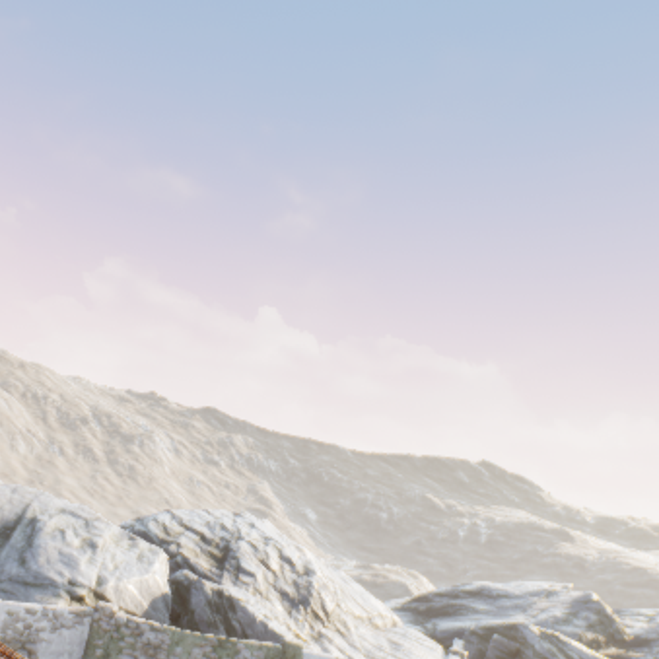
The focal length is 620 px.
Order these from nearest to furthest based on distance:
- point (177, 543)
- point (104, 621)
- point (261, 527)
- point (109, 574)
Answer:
point (104, 621)
point (109, 574)
point (177, 543)
point (261, 527)

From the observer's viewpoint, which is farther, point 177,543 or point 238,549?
point 238,549

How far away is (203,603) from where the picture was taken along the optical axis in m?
23.2

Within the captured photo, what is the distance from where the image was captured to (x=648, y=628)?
40781 mm

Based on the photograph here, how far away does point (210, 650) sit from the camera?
1999 centimetres

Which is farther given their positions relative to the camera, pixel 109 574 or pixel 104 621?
pixel 109 574

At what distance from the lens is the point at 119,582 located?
21.3 metres

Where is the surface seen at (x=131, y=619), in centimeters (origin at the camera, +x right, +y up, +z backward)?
(-642, -920, -1920)

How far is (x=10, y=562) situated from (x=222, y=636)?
761 centimetres

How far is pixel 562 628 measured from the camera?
35968mm

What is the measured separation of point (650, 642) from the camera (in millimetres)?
39626

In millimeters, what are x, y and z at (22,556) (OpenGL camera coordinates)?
(-10761, -7942, -20276)

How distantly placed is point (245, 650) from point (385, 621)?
1749cm

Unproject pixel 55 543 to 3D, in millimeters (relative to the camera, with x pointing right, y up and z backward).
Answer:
(-10053, -7793, -21379)

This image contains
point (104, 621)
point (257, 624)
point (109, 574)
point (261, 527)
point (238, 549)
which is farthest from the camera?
point (261, 527)

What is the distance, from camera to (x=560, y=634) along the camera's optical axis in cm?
3289

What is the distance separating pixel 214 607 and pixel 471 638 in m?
16.5

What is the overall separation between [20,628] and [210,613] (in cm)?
741

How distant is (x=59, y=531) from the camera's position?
884 inches

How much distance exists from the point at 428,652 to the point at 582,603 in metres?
11.9

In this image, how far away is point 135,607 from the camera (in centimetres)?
2156

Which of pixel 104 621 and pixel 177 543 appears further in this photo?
pixel 177 543

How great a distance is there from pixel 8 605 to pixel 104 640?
316 cm
